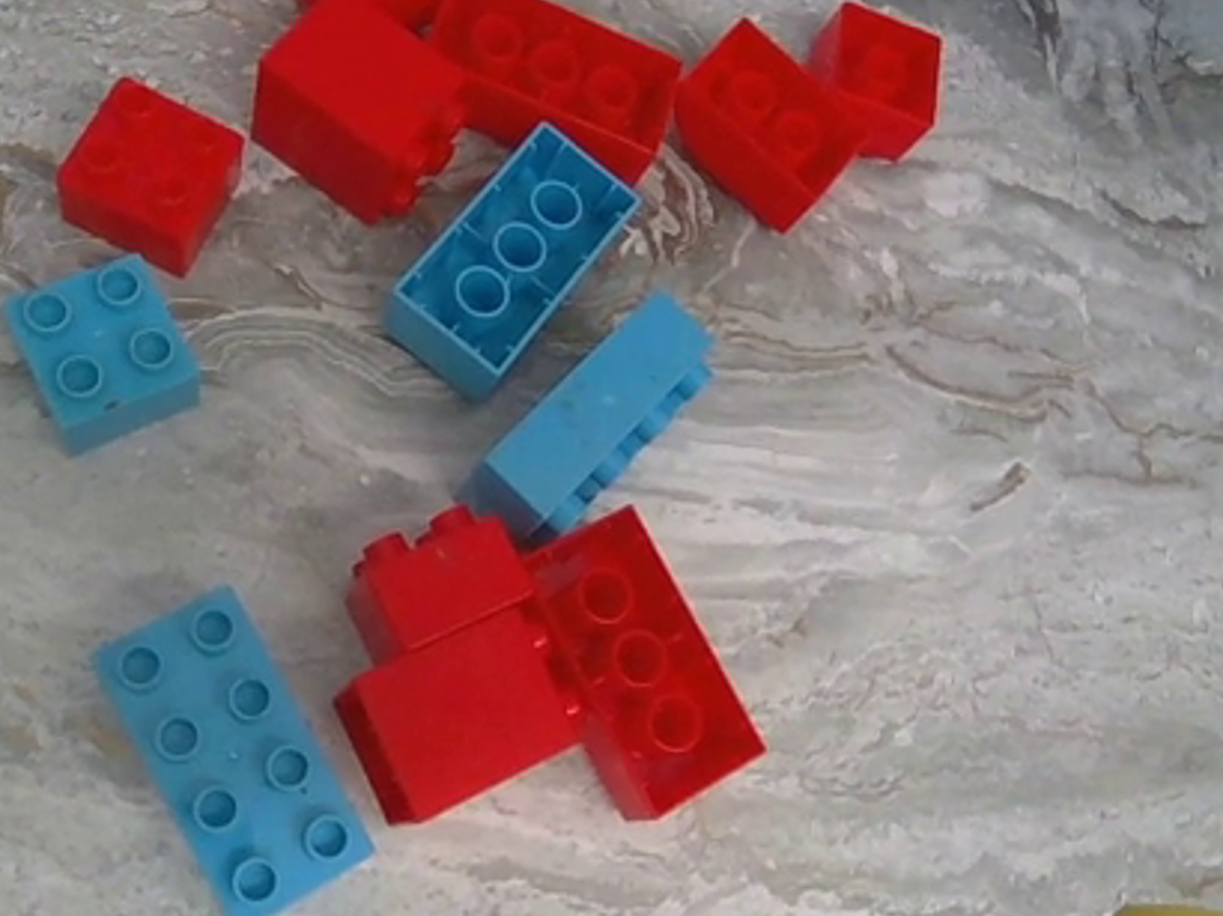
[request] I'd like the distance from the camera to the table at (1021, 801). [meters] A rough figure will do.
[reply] 0.30 m.
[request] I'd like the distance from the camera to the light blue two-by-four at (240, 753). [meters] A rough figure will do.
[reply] 0.24 m.
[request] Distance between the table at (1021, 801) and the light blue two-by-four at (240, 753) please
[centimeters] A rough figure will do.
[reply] 20 cm.
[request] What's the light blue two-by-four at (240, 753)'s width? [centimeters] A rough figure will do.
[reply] 3 cm.
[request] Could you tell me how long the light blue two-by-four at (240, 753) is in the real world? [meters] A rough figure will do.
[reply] 0.06 m.
